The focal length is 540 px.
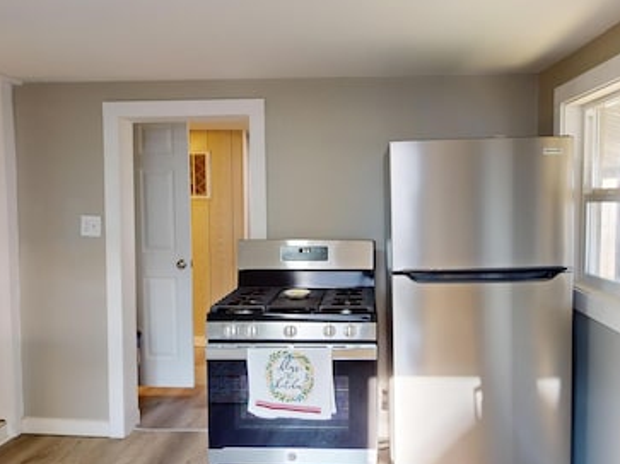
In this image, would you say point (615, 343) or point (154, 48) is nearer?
point (615, 343)

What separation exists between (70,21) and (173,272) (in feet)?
6.92

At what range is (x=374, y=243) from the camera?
9.91 ft

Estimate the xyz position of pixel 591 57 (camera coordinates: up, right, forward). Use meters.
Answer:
(0.76, 1.23, 2.28)

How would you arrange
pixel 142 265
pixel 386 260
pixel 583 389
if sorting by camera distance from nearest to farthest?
pixel 583 389, pixel 386 260, pixel 142 265

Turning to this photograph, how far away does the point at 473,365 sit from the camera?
2.18 metres

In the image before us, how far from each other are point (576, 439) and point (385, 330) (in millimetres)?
1120

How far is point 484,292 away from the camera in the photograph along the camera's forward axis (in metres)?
2.16

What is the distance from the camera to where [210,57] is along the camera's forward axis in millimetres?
2632

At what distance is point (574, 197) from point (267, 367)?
1.53 metres

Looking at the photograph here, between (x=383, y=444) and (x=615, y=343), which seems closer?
(x=615, y=343)

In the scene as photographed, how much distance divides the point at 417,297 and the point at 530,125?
56.7 inches

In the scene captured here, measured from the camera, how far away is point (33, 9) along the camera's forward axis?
6.57 ft

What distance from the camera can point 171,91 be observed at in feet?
10.4

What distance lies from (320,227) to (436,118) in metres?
0.91

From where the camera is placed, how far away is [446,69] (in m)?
2.83

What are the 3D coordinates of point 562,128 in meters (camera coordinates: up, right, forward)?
(0.51, 1.24, 2.59)

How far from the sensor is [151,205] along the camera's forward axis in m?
3.92

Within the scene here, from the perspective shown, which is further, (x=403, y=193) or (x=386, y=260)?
(x=386, y=260)

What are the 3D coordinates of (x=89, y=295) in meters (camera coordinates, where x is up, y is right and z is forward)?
(-0.37, -1.28, 3.29)

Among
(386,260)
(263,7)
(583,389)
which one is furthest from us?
(386,260)

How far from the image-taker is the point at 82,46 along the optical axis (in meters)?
2.47

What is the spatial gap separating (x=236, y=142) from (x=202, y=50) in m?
2.33
